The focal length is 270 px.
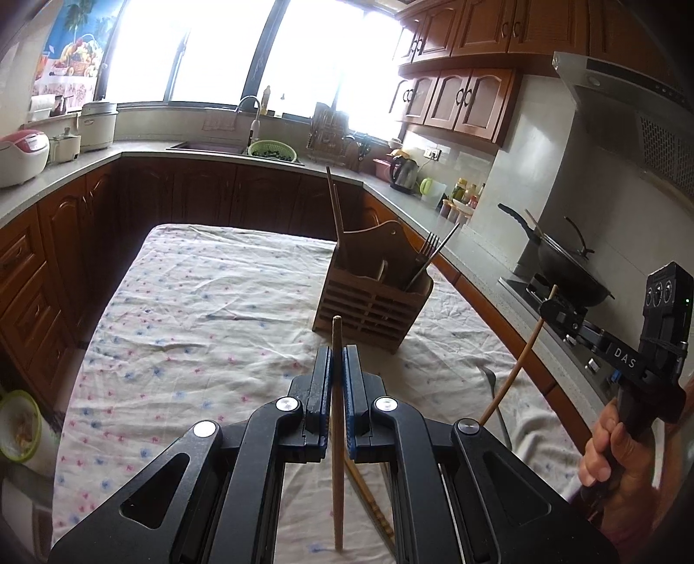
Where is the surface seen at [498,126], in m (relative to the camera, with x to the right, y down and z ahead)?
(0.719, -0.693, 0.857)

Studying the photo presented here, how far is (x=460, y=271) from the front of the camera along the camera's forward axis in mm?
770

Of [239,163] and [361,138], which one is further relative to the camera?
[361,138]

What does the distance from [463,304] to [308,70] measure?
203.3 centimetres

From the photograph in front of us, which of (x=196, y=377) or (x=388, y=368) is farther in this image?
(x=388, y=368)

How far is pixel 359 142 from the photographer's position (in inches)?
66.12

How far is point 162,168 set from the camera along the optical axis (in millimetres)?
1108

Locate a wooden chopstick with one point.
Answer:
(337,456)

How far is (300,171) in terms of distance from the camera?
1.351m

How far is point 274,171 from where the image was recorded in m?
1.316

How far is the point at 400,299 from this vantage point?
36.9cm

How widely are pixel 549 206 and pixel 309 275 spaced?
0.922 metres

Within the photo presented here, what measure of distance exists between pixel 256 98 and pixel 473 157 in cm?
145.6

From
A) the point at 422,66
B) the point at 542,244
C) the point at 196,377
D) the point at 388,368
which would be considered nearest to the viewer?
the point at 196,377

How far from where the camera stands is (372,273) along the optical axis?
0.411m

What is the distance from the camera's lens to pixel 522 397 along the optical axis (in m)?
0.391

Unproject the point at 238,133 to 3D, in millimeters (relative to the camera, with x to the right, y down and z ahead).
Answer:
(-668, -1056, 1572)

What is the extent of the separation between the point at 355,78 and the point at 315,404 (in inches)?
93.19
